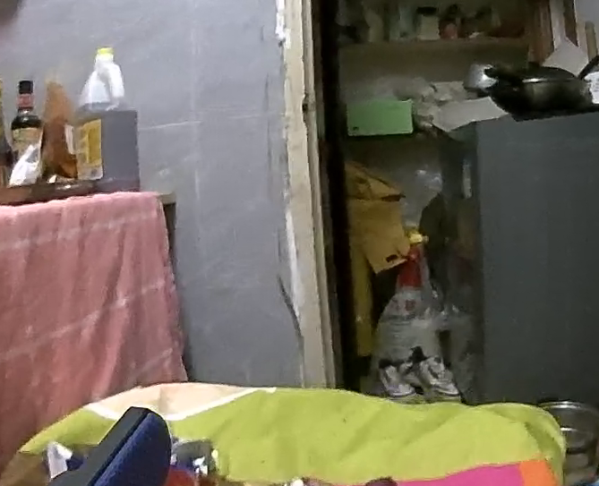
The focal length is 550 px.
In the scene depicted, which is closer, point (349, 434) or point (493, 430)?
point (493, 430)

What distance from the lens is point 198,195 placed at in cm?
96.4

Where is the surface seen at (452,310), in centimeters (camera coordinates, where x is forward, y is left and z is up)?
(168.0, -47.9, -21.3)

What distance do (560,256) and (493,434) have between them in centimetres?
93.5

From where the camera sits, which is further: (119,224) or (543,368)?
(543,368)

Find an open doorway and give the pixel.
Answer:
(474, 57)

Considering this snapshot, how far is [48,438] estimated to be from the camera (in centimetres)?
47.2

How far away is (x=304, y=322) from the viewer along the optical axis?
96.6 cm

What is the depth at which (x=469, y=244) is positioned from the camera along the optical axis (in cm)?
137.1

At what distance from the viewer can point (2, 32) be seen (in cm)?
99.9

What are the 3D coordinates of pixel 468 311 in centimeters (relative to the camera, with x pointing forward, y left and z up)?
(143.2, -45.4, -18.7)

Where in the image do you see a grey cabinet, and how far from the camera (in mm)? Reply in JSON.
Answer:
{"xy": [554, 244], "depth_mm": 1215}

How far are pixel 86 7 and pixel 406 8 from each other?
148.7 cm

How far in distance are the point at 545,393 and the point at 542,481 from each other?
40.33 inches

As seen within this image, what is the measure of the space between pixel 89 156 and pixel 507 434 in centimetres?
72.2

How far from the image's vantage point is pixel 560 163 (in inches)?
46.97

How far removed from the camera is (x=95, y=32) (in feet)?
3.16

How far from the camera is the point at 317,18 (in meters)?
1.01

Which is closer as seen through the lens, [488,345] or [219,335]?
[219,335]
